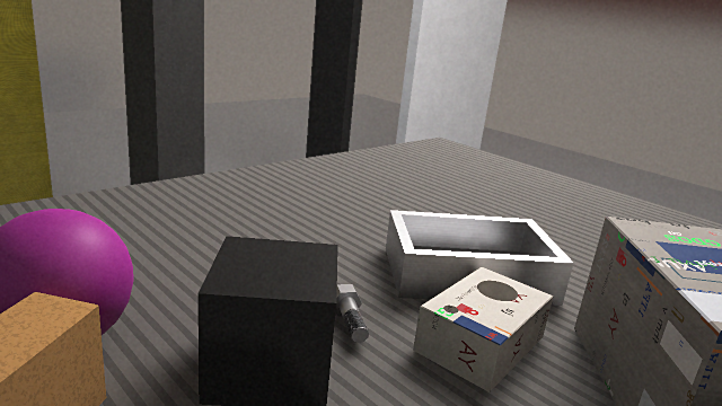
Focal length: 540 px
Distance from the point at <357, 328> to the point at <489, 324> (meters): 0.066
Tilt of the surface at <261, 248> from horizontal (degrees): 0
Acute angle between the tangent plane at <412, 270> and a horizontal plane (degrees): 90
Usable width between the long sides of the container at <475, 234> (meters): 0.056
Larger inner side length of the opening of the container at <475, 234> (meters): 0.093
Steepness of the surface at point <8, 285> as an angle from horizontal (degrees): 63
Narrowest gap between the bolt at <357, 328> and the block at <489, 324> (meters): 0.024
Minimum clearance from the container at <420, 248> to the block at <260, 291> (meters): 0.063
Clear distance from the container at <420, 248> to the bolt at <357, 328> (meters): 0.029
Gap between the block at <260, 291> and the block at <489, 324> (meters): 0.044
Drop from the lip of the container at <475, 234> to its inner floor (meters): 0.024
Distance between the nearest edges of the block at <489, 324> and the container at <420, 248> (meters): 0.005
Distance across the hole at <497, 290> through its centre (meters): 0.022
